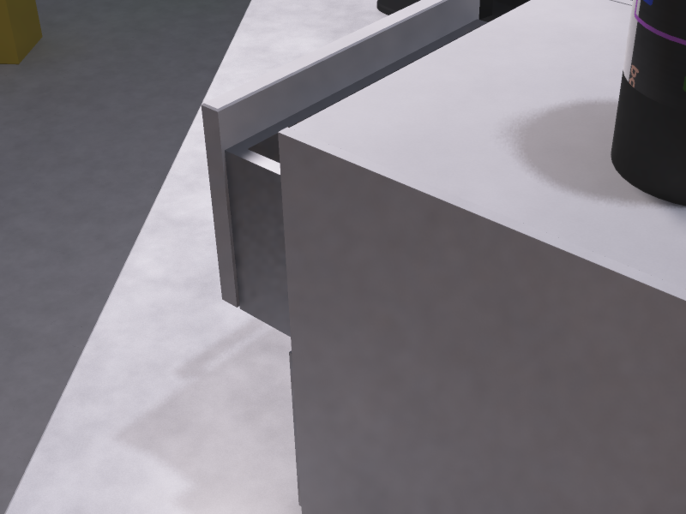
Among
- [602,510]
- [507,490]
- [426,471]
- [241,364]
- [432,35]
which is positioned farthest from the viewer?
[241,364]

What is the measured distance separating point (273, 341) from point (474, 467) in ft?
1.024

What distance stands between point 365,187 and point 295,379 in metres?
0.147

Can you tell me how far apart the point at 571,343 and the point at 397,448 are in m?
0.141

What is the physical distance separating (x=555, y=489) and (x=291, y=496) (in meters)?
0.236

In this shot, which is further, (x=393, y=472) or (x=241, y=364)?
(x=241, y=364)

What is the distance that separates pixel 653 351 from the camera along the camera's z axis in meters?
0.381

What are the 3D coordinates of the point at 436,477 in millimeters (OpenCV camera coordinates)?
(46, 107, 507)

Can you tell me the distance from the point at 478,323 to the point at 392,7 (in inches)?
35.84

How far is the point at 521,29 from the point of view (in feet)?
1.841

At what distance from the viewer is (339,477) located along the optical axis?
0.567m

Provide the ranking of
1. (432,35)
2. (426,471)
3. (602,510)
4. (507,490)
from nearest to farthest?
(602,510), (507,490), (426,471), (432,35)

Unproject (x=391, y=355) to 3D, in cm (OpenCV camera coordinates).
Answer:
(2.3, 4.6, 48.7)

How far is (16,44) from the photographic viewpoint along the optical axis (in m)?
3.204

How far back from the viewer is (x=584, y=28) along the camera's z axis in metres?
0.560

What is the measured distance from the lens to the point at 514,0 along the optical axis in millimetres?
1294

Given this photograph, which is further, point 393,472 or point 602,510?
point 393,472

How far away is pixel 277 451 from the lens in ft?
2.229

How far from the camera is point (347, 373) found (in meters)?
0.518

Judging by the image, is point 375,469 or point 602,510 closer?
point 602,510

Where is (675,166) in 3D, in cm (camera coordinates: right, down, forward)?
(13.0, -3.5, 40.6)

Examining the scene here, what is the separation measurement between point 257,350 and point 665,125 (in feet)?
1.394

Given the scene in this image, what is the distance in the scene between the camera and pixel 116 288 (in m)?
0.830
